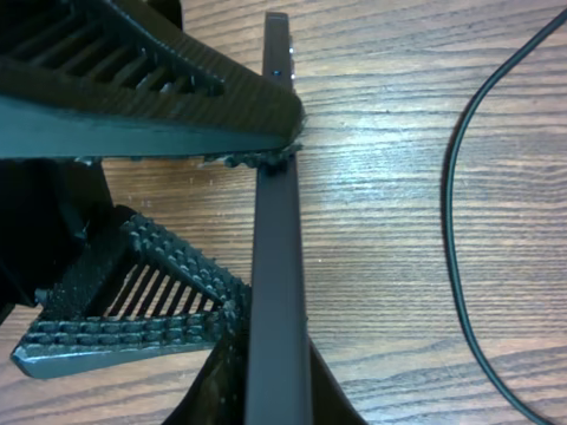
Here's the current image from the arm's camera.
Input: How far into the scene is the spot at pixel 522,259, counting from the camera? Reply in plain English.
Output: Around 20.8 centimetres.
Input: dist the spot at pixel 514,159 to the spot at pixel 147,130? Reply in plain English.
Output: The distance is about 21.0 centimetres.
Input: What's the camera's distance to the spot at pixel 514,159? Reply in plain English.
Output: Depth: 21.1 centimetres.
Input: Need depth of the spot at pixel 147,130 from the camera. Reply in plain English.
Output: Looks like 6.4 centimetres.
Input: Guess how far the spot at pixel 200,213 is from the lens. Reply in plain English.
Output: It's 23.3 centimetres away.
